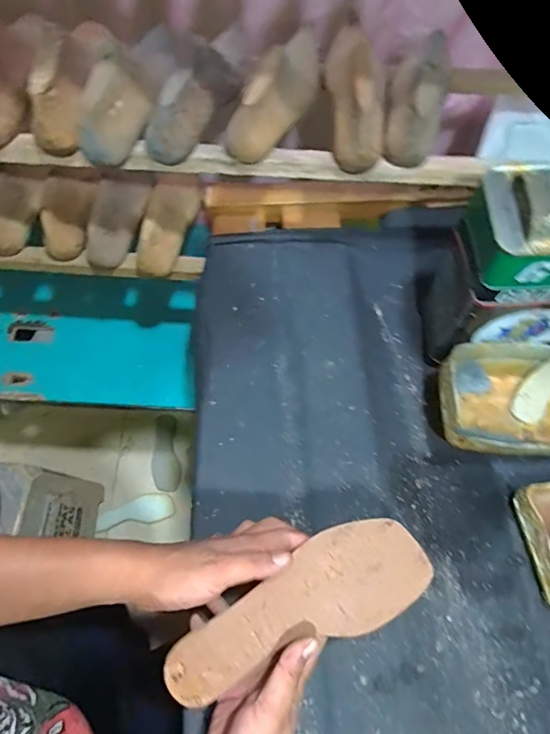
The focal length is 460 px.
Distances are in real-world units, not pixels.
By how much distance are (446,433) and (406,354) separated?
0.515 ft

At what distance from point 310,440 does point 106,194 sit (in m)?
0.463

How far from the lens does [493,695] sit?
481 millimetres

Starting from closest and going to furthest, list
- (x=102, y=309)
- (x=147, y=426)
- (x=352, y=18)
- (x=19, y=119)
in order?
1. (x=19, y=119)
2. (x=352, y=18)
3. (x=102, y=309)
4. (x=147, y=426)

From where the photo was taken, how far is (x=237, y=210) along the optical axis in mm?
734

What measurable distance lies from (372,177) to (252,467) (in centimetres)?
37.1

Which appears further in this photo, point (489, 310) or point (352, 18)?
point (352, 18)

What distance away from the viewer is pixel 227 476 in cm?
55.1

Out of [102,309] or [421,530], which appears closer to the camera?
[421,530]

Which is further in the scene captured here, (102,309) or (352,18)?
(102,309)

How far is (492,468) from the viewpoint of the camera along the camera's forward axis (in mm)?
561

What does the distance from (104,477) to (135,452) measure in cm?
11.8

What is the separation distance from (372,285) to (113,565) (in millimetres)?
518

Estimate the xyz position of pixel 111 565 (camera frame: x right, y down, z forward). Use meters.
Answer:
(-0.127, 0.155, 0.361)

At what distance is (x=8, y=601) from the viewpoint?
1.131ft

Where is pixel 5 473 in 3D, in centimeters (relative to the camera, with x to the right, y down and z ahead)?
(-59.9, 23.7, 102.6)

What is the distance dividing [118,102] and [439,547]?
2.030 feet

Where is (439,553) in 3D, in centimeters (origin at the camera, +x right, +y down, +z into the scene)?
(19.4, 21.9, 54.3)

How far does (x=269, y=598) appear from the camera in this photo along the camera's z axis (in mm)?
398

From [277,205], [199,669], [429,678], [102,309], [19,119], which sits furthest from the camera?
[102,309]

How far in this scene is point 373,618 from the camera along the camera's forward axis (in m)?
0.393

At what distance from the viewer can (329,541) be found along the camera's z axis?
41.5cm

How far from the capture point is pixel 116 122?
497mm
